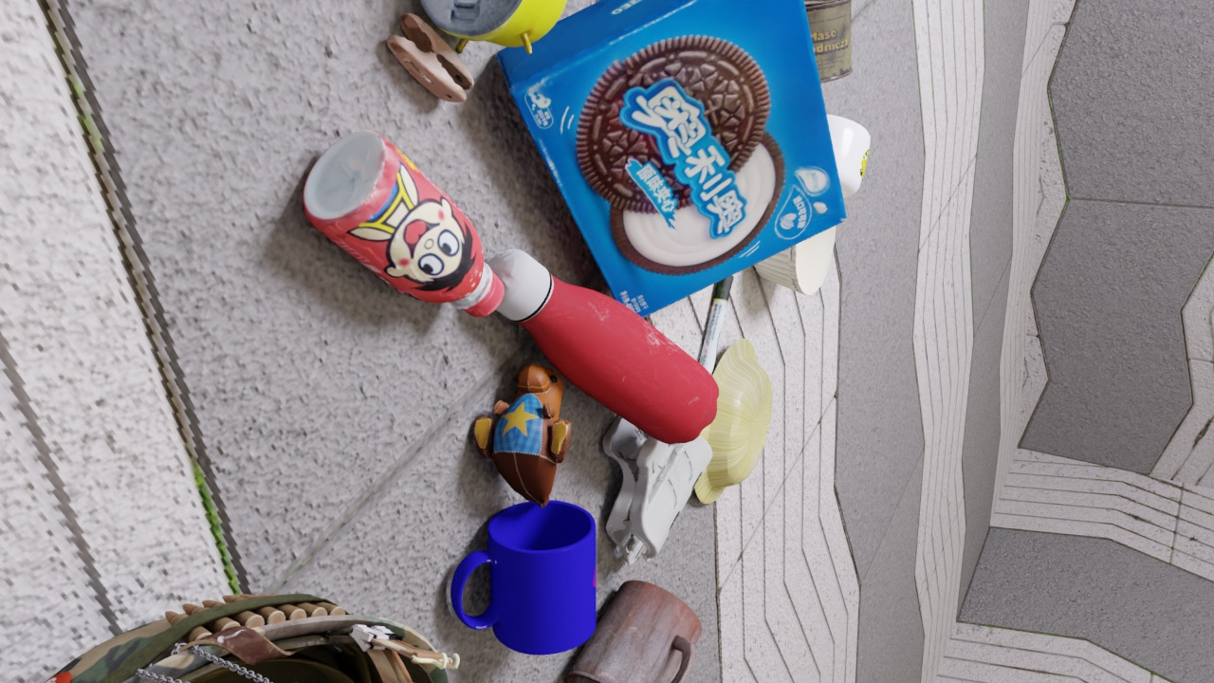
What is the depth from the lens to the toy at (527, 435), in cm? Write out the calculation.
Edges: (560, 376), (485, 456)
Real size across the view ≈ 8.1 cm
Size in the image = √((560 - 485)² + (456 - 376)²) = 110 px
Focal length ≈ 870 px
Depth = focal length · real size / size in the image = 870 · 8.1 / 110 = 64.1 cm
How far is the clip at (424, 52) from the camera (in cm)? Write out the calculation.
Edges: (401, 16), (471, 87)
Real size across the view ≈ 5.9 cm
Size in the image = √((471 - 401)² + (87 - 16)²) = 100 px
Depth = focal length · real size / size in the image = 870 · 5.9 / 100 = 51.3 cm
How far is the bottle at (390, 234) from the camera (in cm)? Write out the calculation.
Edges: (321, 155), (494, 311)
Real size across the view ≈ 13.5 cm
Size in the image = √((494 - 321)² + (311 - 155)²) = 233 px
Depth = focal length · real size / size in the image = 870 · 13.5 / 233 = 50.4 cm
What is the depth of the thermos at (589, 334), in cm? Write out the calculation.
Edges: (488, 260), (712, 421)
Real size across the view ≈ 20.8 cm
Size in the image = √((712 - 488)² + (421 - 260)²) = 276 px
Depth = focal length · real size / size in the image = 870 · 20.8 / 276 = 65.6 cm
